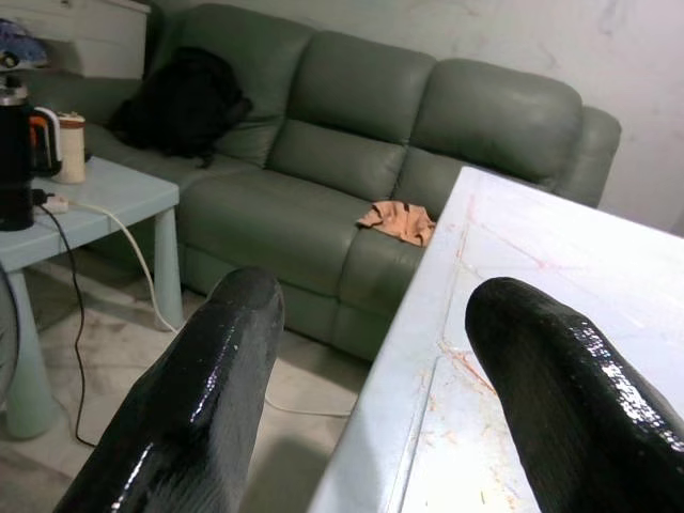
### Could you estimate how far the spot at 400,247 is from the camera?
43.5 inches

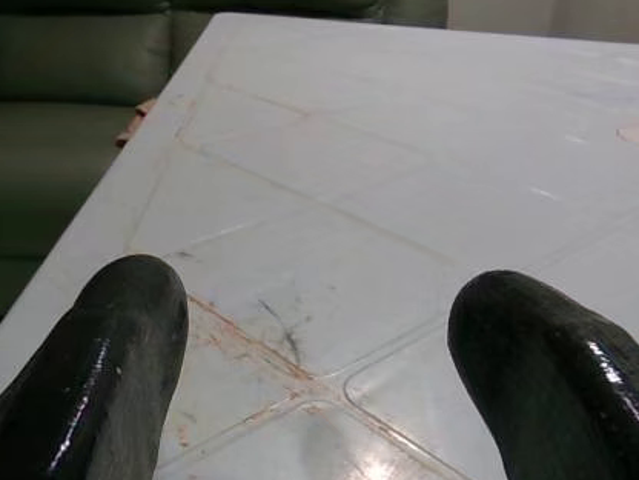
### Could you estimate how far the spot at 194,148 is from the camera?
16.4 inches

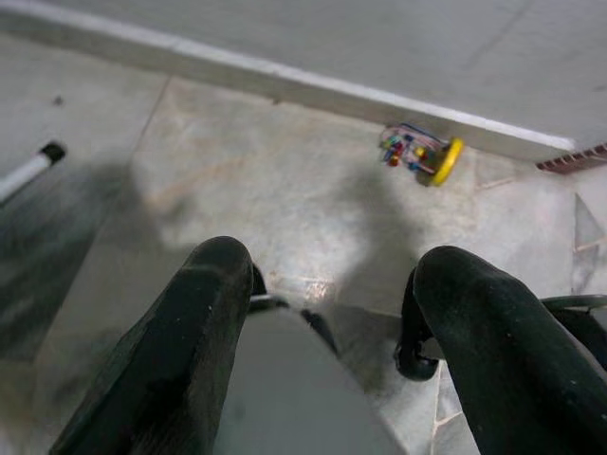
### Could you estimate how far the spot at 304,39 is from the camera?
19.4 inches

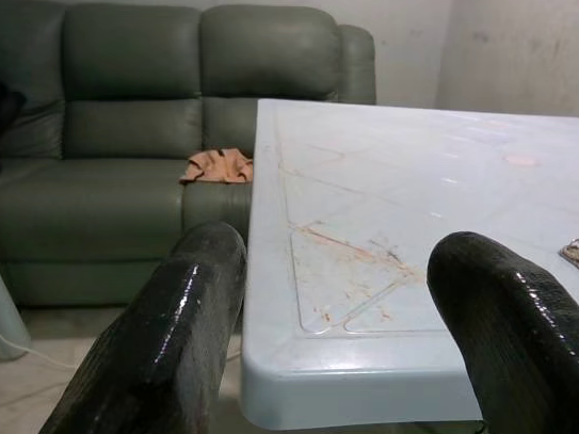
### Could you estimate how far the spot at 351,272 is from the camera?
13.0 inches

